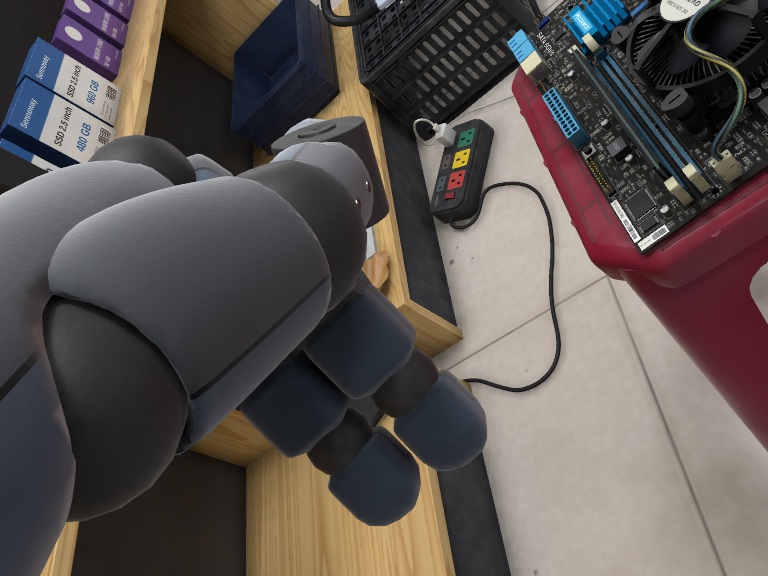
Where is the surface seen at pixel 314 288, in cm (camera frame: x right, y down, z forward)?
(-0.9, 0.0, 9.2)

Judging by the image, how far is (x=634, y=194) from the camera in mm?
430

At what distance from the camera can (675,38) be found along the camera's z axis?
42.0cm

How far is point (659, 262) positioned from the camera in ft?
1.333

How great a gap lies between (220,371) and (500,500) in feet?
3.097

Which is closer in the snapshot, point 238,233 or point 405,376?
point 238,233

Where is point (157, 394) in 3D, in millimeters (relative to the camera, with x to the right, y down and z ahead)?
(-22, 10, 71)

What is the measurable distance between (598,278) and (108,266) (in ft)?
3.223

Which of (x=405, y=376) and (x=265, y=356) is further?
(x=405, y=376)

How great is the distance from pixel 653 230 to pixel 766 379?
0.172 m

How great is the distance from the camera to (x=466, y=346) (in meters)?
1.126

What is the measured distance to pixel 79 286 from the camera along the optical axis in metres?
0.072

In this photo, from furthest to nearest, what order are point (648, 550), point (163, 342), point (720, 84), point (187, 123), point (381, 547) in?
point (187, 123) → point (381, 547) → point (648, 550) → point (720, 84) → point (163, 342)

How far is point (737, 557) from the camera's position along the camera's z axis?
28.90 inches

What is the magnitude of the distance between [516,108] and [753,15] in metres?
0.941

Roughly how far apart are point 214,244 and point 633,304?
0.929 metres

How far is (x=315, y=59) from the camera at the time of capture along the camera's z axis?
1468 millimetres

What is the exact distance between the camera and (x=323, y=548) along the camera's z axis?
95.7 centimetres

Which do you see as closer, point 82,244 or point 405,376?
point 82,244

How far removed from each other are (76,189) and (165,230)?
18 millimetres

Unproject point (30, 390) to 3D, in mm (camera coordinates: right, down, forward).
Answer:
(-30, 9, 61)

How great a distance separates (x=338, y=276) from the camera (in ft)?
0.325

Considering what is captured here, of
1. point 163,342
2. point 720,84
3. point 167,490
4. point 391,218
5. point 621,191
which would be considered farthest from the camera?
point 391,218
